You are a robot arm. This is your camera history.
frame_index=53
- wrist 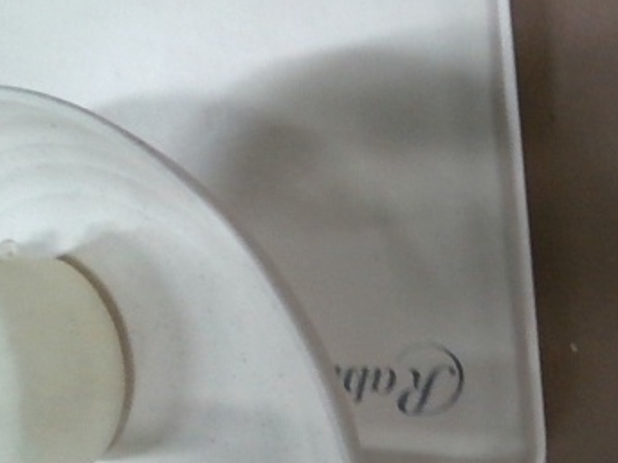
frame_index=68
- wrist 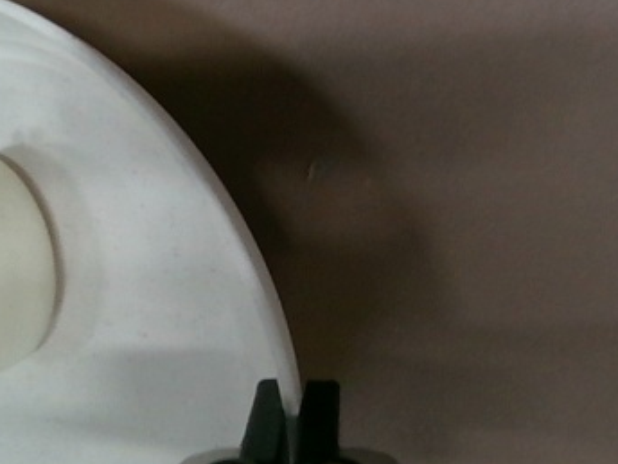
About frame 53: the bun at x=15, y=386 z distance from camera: 19 centimeters
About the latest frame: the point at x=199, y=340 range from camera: 18 centimeters
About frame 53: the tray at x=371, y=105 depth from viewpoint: 22 centimeters
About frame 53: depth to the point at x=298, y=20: 23 centimeters
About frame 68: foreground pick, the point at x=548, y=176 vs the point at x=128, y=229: the point at x=548, y=176
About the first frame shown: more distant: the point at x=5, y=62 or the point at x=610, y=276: the point at x=5, y=62
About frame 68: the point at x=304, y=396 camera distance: 16 centimeters
